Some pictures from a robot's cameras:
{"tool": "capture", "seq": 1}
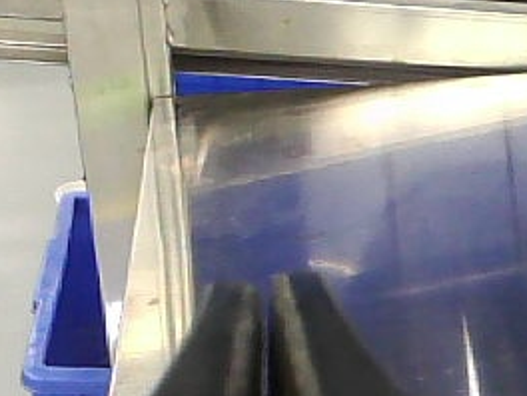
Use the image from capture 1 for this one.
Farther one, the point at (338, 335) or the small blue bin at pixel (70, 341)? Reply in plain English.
My answer is the small blue bin at pixel (70, 341).

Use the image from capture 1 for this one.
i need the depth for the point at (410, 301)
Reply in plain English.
Roughly 416 mm.

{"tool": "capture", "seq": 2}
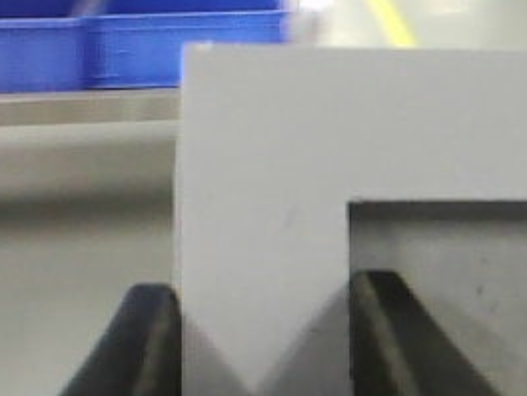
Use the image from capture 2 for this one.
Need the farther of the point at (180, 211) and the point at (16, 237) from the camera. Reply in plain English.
Looks like the point at (16, 237).

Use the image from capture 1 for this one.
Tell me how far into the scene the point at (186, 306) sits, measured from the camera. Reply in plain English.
The point at (186, 306) sits about 419 mm away.

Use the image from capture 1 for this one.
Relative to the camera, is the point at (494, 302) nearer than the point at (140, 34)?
Yes

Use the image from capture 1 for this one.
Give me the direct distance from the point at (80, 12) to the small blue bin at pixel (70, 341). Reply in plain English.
Close to 414 mm.

